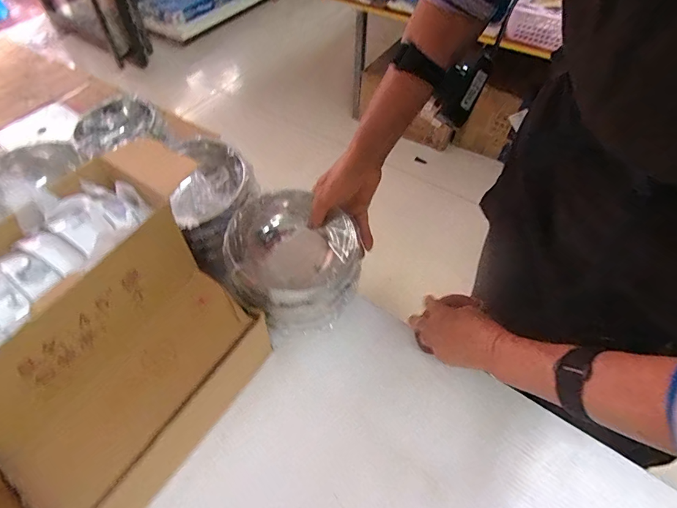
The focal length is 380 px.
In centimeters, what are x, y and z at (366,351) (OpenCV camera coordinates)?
(3.6, 13.7, 54.1)

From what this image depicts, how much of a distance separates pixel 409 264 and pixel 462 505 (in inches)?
46.10

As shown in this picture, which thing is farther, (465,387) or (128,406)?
(465,387)

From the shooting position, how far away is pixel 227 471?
450 millimetres

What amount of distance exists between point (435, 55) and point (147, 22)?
2.219m

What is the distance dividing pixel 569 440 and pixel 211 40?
2428 millimetres

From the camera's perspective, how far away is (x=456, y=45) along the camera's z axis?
15.85 inches

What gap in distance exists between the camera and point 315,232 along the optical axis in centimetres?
48.5

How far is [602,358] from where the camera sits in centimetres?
34.6

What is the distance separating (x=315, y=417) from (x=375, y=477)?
0.097 metres

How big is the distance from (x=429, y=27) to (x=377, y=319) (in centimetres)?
36.4

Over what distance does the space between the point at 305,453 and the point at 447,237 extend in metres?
1.258

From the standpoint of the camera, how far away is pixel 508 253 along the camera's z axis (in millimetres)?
620

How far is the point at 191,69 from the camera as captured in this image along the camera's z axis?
6.836 ft

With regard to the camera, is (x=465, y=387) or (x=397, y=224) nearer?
(x=465, y=387)

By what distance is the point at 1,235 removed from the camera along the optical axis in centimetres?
34.9

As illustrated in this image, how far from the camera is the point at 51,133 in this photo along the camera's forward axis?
123.8 centimetres

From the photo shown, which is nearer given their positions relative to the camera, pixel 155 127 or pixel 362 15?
pixel 155 127

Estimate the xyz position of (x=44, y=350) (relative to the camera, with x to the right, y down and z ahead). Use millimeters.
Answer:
(-265, 87, 316)

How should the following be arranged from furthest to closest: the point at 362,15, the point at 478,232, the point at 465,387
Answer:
the point at 478,232 → the point at 362,15 → the point at 465,387

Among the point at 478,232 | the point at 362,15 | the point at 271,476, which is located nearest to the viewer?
the point at 271,476

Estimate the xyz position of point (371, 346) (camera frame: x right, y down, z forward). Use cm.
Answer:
(4.4, 13.1, 54.4)

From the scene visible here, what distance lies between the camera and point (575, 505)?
0.459 meters
